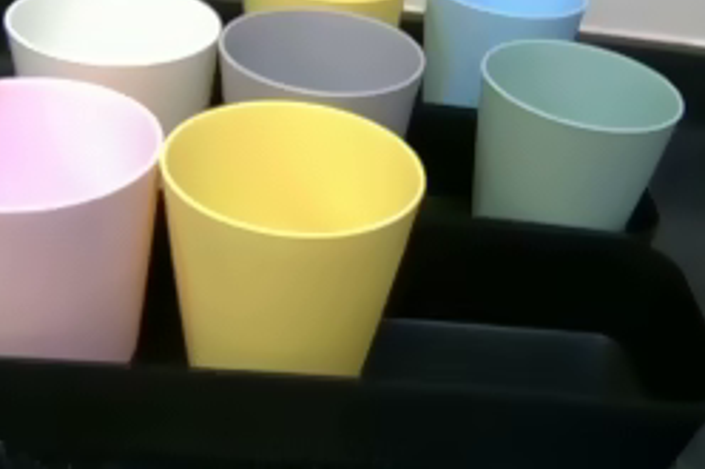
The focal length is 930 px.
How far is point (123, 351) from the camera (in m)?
0.282
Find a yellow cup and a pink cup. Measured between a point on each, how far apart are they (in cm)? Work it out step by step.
Yellow cup: at (291, 177), depth ≈ 29.8 cm
Pink cup: at (12, 160), depth ≈ 27.8 cm
Gap in the image plane ≈ 8.2 cm
Depth gap = 29.8 - 27.8 = 2.0 cm
Straight-line distance = √(gap in the image plane² + depth gap²) = √(8.2² + 2.0²) = 8.4 cm
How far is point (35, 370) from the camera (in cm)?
25.0
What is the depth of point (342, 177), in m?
0.295
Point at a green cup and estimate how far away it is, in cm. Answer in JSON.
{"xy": [555, 83], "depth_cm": 37.5}
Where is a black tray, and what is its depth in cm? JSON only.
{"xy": [473, 393], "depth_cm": 26.3}
